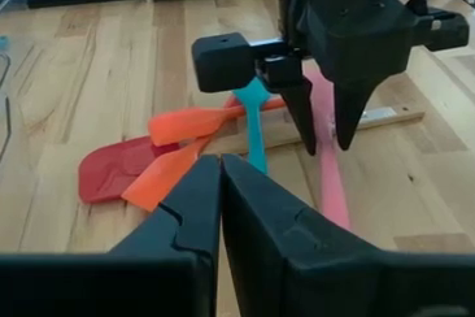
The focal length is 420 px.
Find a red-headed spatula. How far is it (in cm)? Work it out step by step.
Pixel: (112, 172)
Edges: (79, 198), (148, 138)
Size in the image = sqrt((148 - 79)^2 + (198 - 138)^2) = 91 px
Real size ≈ 7.6 cm
Depth = focal length * real size / size in the image = 420 * 7.6 / 91 = 35.1 cm
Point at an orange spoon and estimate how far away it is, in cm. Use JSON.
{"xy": [186, 127], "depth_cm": 35.3}
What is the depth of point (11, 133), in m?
0.40
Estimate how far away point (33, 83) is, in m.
0.47
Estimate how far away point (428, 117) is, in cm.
36.6
